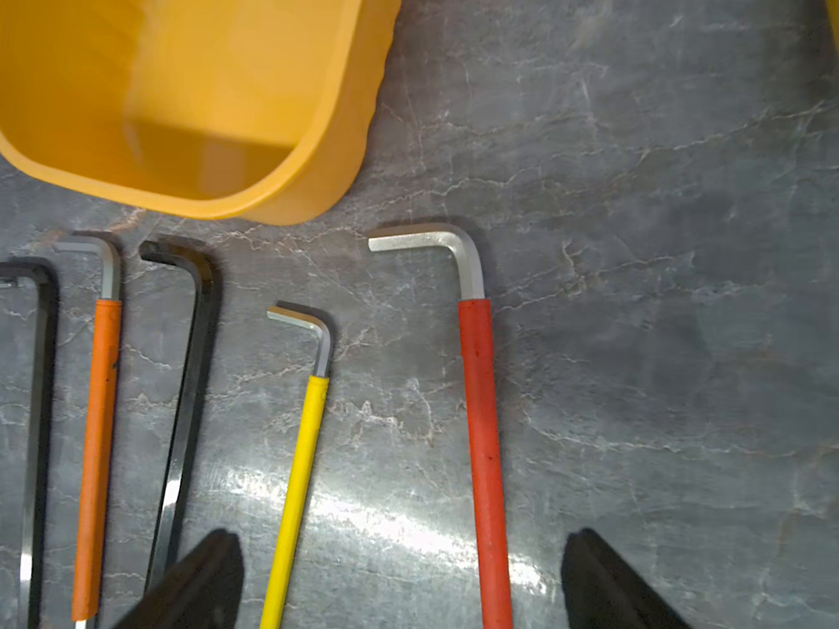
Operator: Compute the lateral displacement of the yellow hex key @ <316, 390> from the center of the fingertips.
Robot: I'd say 1.5 inches to the left.
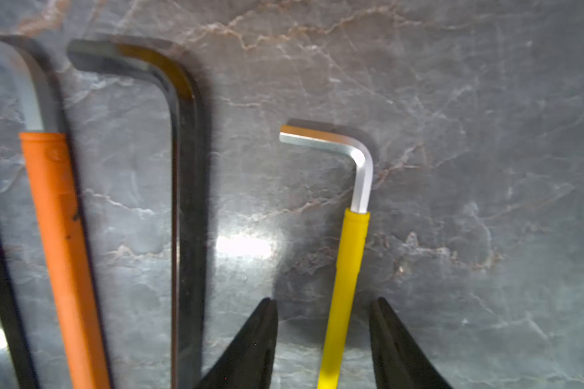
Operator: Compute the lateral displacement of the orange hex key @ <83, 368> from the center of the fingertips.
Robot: I'd say 4.2 inches to the left.
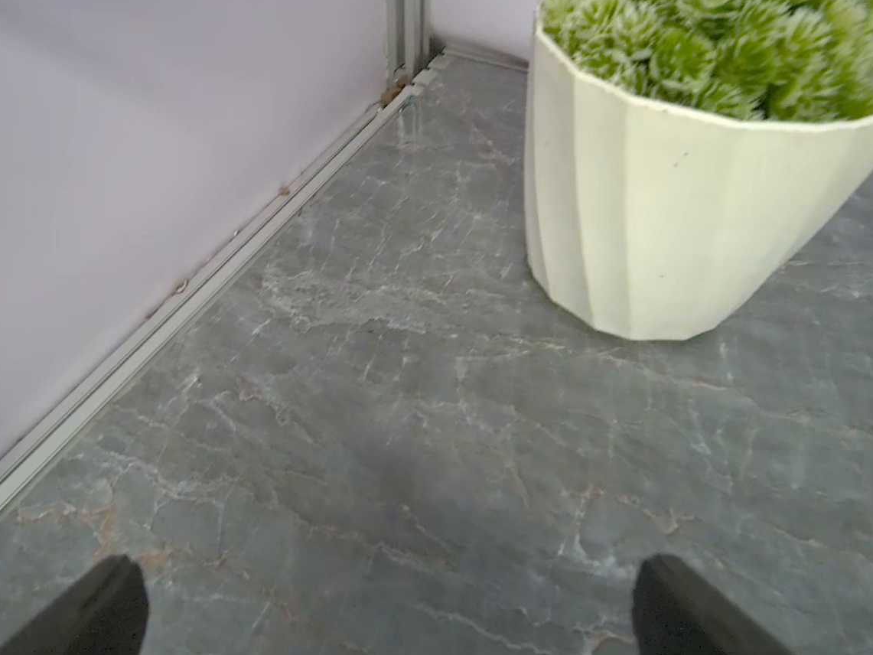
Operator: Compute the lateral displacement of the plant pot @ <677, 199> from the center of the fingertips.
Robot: I'd say 4.0 inches to the right.
